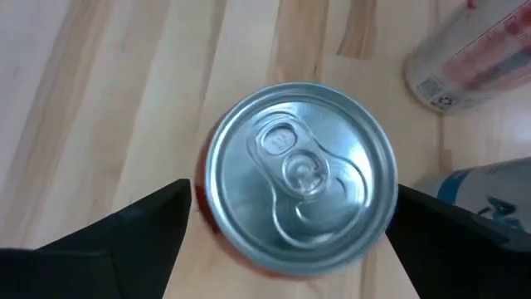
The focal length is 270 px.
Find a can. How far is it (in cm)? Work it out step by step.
Location: (297, 183)
Edges: (249, 95), (344, 266)
Apparent span = sqrt((344 - 249)**2 + (266 - 95)**2) = 196 px
Actual span ~ 5.5 cm
Distance from the camera = focal length * actual span / apparent span = 270 * 5.5 / 196 = 7.6 cm
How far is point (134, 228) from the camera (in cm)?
6.8
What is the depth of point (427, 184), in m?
0.19
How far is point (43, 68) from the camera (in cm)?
20.3
